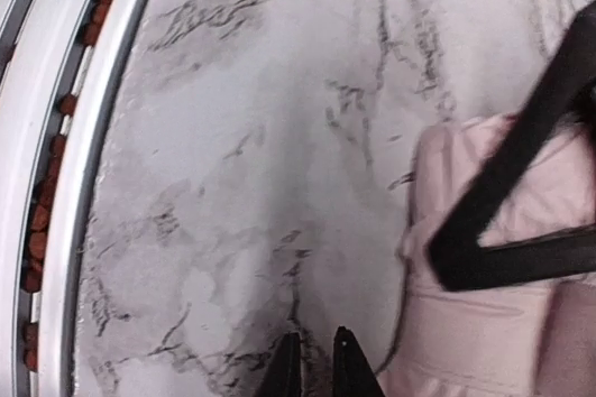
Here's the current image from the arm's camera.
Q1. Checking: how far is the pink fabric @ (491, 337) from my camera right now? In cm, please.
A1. 8.6

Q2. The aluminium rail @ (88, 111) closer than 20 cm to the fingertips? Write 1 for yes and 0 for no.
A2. 1

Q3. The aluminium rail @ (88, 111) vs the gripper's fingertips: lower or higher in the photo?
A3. higher

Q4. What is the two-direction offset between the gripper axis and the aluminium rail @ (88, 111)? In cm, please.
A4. left: 7.0; up: 5.3

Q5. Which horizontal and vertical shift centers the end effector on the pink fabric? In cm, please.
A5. right: 4.5; up: 0.7

